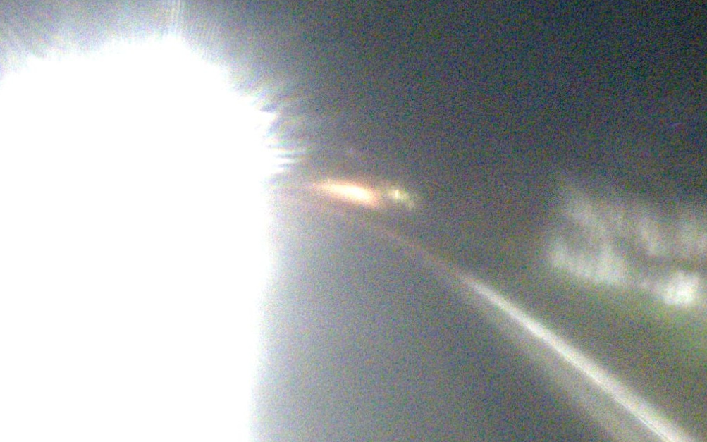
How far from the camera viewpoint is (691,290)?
65.3 feet

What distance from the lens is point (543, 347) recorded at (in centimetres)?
1926

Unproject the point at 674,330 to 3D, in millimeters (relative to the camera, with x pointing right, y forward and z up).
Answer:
(2561, 19205, -873)

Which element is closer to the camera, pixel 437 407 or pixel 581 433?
pixel 581 433

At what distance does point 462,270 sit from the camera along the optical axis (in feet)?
110

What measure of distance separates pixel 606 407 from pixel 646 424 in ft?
4.07

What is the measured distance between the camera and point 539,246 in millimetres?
34201

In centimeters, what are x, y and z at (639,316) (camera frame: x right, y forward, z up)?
(240, 2027, -80)

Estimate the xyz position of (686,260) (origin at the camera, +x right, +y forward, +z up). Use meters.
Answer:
(2.95, 21.38, -0.35)

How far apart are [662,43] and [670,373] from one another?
10.1 meters

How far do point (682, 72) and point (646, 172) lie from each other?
2000 mm

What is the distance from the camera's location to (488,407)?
15.0 meters

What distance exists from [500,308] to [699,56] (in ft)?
12.5

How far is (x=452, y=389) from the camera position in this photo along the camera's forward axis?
16.2 metres

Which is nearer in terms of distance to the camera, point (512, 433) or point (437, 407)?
point (512, 433)

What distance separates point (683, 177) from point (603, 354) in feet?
15.5

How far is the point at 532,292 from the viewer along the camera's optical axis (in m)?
25.7

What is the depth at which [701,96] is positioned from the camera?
71.3 feet

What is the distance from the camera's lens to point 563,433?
44.2 ft

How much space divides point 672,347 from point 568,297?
24.4 feet
